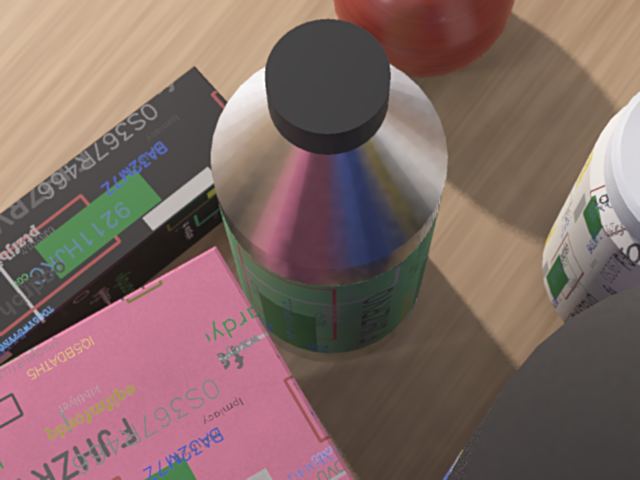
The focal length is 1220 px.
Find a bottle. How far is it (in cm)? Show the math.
Position in the image: (330, 191)
Edges: (223, 218), (447, 160)
Span in pixels = √((447 - 223)² + (218 - 160)²) = 231 px
Real span ≈ 6.4 cm
Depth = focal length × real span / span in pixels = 1220 × 6.4 / 231 = 33.8 cm
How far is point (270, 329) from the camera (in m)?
0.421
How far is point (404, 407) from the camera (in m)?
0.431
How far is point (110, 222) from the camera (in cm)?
41.5
